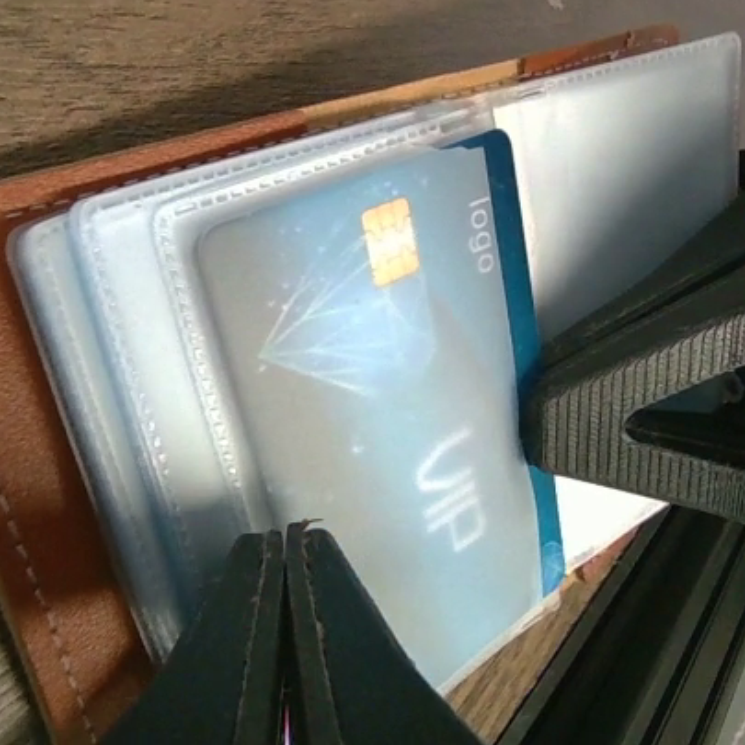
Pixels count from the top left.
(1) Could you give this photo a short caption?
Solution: VIP card in a brown card holder
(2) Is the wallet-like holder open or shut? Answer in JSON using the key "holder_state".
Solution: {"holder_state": "open"}
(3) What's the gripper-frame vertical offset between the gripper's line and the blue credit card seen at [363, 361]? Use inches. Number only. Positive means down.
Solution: -0.9
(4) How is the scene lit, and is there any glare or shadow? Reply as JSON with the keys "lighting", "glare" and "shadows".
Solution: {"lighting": "bright but uneven", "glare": true, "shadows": true}
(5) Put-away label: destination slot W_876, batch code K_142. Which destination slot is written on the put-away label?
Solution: The destination slot on the label is W_876.
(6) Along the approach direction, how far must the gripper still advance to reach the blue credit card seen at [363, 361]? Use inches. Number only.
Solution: 0.7
